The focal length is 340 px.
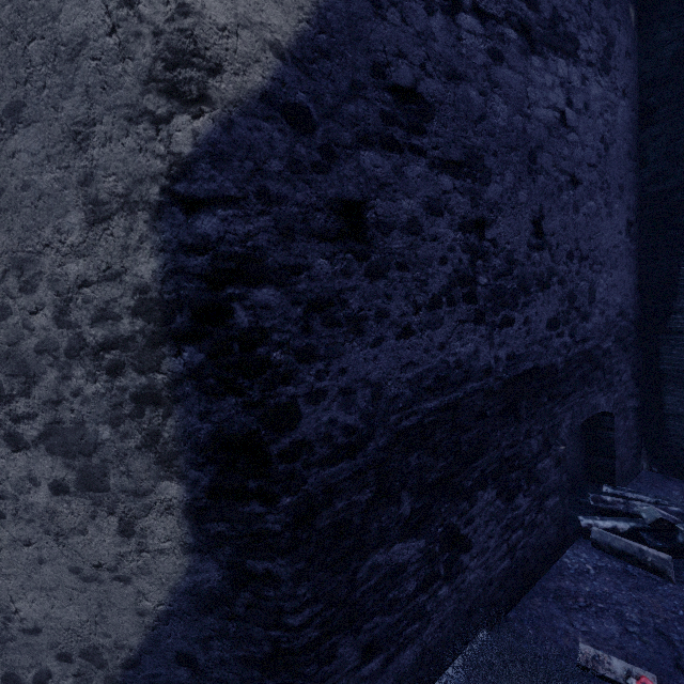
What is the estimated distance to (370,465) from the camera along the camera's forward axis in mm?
2463

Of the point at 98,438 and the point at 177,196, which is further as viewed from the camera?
the point at 98,438

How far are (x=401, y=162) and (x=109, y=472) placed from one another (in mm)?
2975

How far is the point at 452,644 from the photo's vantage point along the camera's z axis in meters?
3.02

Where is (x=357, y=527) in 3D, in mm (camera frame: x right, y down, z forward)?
(110, 1311, 2418)

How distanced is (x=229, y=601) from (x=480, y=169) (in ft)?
12.6

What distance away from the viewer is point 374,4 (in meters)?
2.39

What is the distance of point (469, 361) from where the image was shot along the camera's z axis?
3.00 metres

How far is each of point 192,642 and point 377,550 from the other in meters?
1.40

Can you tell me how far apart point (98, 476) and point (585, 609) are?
180 inches

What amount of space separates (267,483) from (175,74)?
2.35 metres

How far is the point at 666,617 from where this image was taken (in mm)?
3242

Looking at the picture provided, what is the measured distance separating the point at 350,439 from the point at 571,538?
3767mm

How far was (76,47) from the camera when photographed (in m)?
1.90

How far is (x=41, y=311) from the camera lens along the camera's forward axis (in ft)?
7.16

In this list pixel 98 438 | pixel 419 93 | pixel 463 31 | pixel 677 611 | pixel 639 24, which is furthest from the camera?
pixel 639 24

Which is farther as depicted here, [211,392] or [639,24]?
[639,24]

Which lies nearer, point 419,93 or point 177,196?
point 177,196

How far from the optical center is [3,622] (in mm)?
2631

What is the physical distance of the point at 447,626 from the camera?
2.97m

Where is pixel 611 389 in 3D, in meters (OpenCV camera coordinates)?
(3.72, 0.66, 4.71)

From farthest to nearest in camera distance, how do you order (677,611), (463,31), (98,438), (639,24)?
(639,24)
(677,611)
(463,31)
(98,438)

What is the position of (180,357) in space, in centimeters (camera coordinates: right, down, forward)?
(-98, 9, 206)
